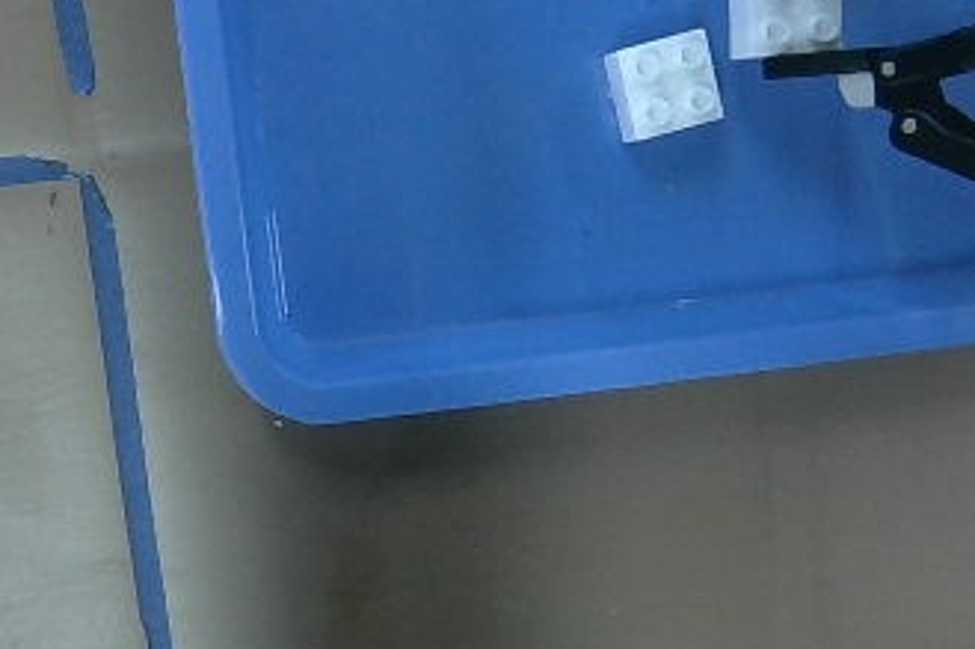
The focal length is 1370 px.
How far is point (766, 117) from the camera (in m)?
0.504
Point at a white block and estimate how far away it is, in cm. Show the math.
Location: (662, 78)
Edges: (615, 98), (713, 74)
Span in the image = sqrt((713 - 615)^2 + (98 - 74)^2) = 101 px
True span ≈ 3.6 cm
Depth = focal length * true span / span in the image = 1370 * 3.6 / 101 = 48.8 cm
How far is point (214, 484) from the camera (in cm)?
50.5
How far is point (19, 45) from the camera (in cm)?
48.0
